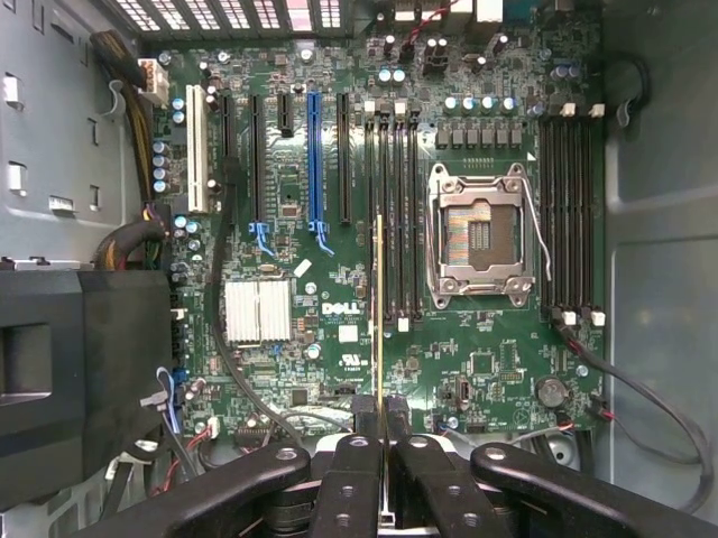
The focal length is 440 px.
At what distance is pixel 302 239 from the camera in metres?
0.317

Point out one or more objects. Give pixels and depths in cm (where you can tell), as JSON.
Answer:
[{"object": "motherboard", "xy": [482, 361], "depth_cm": 32.1}, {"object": "ram", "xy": [380, 294]}]

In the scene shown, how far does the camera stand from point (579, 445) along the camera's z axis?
0.337 m

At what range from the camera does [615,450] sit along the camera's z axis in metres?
0.315

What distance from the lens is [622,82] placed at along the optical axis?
0.979 ft

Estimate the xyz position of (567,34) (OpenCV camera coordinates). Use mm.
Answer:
(151, -174, 316)

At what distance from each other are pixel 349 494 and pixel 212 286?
0.253 meters

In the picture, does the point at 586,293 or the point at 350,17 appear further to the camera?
the point at 586,293

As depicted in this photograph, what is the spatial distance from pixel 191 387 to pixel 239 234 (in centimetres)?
11.5

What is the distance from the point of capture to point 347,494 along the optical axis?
8.3 centimetres

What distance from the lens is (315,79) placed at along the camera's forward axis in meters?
0.314

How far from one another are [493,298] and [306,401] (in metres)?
0.154

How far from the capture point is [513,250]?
316 mm

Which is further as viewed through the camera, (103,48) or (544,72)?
(544,72)

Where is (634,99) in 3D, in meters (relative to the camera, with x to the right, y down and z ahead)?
(0.182, -0.115, 0.287)

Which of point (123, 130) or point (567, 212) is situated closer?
point (123, 130)

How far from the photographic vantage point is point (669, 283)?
259mm

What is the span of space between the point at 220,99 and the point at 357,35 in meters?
0.108
